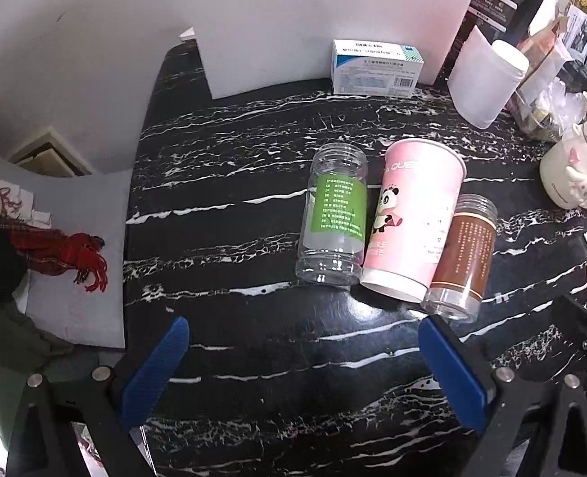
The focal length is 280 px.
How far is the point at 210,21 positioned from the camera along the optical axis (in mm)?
247

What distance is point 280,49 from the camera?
307mm

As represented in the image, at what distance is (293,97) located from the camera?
1.168 ft

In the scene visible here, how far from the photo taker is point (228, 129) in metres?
0.342

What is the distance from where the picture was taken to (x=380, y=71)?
0.309m

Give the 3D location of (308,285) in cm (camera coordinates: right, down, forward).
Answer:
(1.4, 4.6, 27.2)

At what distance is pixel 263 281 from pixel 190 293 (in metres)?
0.080

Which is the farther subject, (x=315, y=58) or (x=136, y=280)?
(x=315, y=58)

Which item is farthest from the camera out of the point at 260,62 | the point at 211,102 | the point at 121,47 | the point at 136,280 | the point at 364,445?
the point at 121,47

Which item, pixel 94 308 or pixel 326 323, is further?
pixel 94 308

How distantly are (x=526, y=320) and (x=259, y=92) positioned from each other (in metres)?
0.479

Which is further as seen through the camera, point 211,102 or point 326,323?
point 211,102

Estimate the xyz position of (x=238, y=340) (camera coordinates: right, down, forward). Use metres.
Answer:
(-0.054, 0.100, 0.257)

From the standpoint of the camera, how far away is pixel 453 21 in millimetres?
235

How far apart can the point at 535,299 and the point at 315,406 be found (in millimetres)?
299

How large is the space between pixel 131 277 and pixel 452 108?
0.507 m

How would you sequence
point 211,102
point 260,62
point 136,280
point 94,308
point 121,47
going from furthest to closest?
point 94,308
point 121,47
point 211,102
point 260,62
point 136,280

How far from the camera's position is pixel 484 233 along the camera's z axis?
0.713 feet

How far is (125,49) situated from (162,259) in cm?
48.9

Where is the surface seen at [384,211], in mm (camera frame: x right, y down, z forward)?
(80, -24, 233)

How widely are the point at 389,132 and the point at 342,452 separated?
38.1cm

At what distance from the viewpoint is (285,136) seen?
33.2 cm

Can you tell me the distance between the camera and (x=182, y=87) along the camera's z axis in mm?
380
